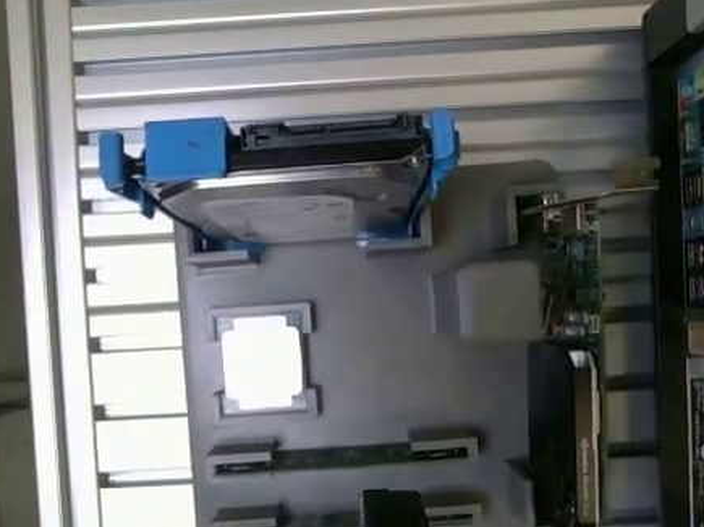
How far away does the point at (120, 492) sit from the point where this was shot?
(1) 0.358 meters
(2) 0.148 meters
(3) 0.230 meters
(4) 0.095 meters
1
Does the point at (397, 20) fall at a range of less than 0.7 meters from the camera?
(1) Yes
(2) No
1
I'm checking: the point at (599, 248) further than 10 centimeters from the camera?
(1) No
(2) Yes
2
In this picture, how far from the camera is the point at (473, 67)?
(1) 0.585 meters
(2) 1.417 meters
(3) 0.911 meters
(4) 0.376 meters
4
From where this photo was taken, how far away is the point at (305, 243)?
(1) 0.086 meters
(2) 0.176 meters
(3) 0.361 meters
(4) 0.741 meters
3
